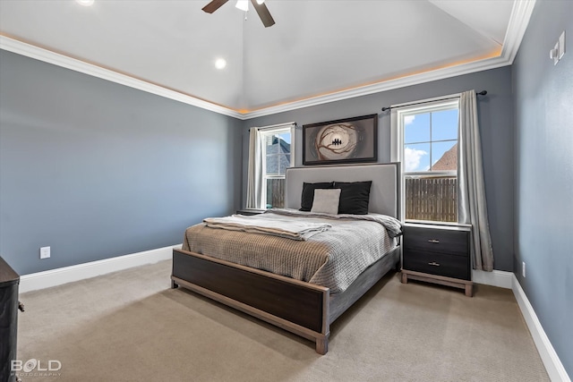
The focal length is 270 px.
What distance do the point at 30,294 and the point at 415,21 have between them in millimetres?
4942

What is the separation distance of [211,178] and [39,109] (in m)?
2.42

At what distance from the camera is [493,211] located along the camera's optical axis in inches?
119

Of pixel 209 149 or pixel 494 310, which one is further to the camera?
pixel 209 149

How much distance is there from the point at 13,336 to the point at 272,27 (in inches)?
151

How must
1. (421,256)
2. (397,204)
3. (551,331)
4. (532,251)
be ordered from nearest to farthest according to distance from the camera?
(551,331) → (532,251) → (421,256) → (397,204)

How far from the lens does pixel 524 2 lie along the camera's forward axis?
2084 millimetres

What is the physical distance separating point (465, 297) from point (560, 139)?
177cm

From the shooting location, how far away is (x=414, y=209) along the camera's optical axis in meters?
3.59

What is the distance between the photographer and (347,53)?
3531 mm

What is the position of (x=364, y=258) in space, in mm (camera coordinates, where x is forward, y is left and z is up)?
(2277, -663, -576)

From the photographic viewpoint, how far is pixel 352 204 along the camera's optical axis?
11.6 feet

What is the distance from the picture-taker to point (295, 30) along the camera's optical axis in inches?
138

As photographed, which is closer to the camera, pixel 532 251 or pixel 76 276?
pixel 532 251

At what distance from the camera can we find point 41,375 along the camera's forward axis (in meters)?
1.54

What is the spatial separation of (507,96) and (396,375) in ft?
10.1

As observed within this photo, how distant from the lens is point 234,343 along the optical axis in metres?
1.86

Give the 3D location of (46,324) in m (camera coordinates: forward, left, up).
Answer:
(2.11, 1.89, -1.05)

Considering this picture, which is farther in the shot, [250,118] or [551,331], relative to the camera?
[250,118]

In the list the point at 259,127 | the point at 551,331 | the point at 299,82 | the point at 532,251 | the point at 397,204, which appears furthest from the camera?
the point at 259,127

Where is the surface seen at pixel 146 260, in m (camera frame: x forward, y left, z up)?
(3.82, 1.99, -0.99)

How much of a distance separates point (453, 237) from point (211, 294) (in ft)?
8.07

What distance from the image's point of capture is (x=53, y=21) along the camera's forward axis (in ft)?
8.93
